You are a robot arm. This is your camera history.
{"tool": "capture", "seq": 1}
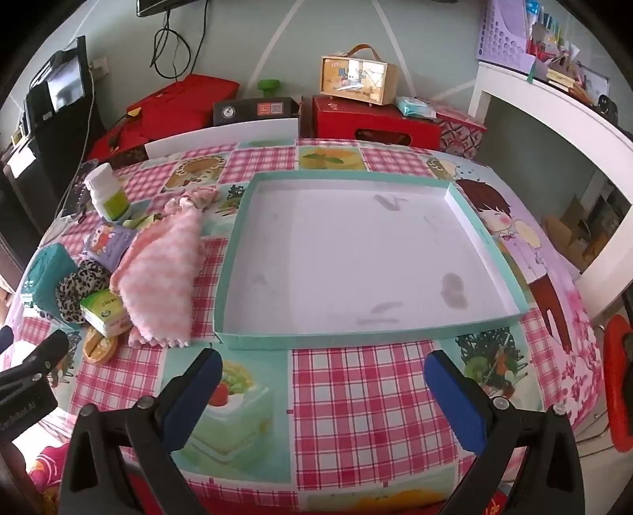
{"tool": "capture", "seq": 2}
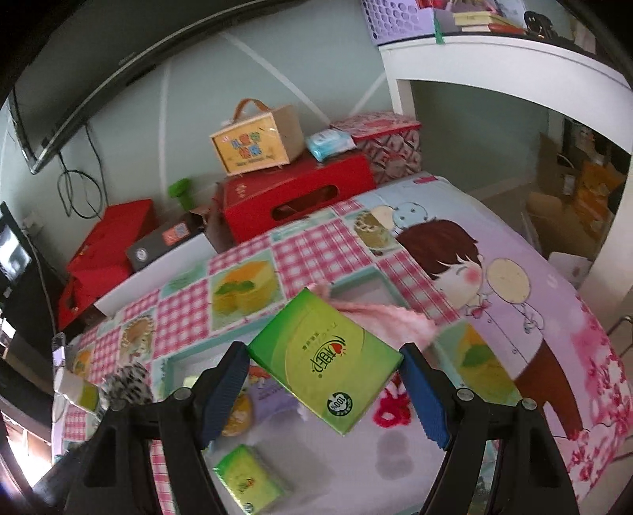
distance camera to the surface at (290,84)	52.7cm.
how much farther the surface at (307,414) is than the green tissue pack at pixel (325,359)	10.0cm.
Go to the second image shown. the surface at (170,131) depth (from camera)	50.9cm.
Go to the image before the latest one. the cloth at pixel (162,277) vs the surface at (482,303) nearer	The cloth at pixel (162,277).
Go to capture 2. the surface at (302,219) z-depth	43.3cm.
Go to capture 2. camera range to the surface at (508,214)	91.6cm.
